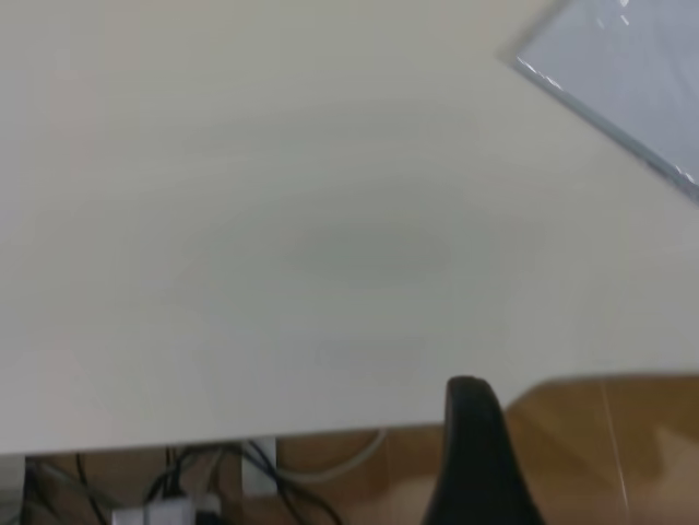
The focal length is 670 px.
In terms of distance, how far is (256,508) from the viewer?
1.058 metres

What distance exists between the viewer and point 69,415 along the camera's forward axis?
43.5cm

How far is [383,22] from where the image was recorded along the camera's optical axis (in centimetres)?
54.8

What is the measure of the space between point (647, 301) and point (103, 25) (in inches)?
18.50

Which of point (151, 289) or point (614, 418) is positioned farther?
point (614, 418)

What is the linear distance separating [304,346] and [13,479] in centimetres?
85.4

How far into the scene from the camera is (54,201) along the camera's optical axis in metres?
0.494

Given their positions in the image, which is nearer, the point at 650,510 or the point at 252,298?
the point at 252,298

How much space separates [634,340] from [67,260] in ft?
1.289

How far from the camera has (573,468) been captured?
1104 mm

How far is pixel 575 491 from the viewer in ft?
3.573

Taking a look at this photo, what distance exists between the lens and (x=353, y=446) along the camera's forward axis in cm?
110.1

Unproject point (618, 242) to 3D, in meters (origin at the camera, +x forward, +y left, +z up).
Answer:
(0.476, -0.185, 0.020)

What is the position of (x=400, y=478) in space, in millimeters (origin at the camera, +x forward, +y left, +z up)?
(1074, -69, -333)

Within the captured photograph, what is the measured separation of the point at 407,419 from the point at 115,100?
33.2 cm

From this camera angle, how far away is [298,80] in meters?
0.530

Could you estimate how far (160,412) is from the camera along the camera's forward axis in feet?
1.426

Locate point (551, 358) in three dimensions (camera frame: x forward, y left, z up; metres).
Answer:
(0.444, -0.128, -0.058)

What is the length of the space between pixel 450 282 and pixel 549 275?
69 millimetres

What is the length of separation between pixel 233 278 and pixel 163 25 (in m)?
0.232

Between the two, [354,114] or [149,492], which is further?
[149,492]
